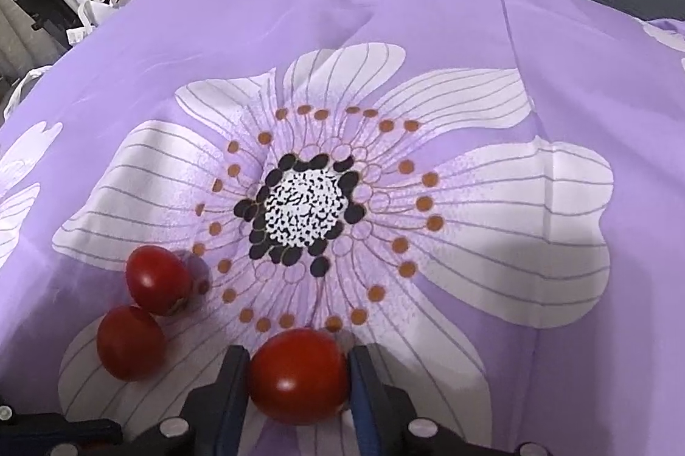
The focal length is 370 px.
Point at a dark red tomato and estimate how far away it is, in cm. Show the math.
Position in the image: (298, 372)
Edge pixels: (290, 329), (304, 424)
Span in the image = √((304 - 290)² + (424 - 329)²) = 96 px
Physical span ≈ 2.9 cm
Distance = focal length × physical span / span in the image = 370 × 2.9 / 96 = 11.2 cm
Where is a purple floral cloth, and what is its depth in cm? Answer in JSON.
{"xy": [528, 191], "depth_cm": 11.4}
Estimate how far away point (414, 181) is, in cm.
13.1
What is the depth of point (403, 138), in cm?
13.5
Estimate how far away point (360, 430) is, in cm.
9.1
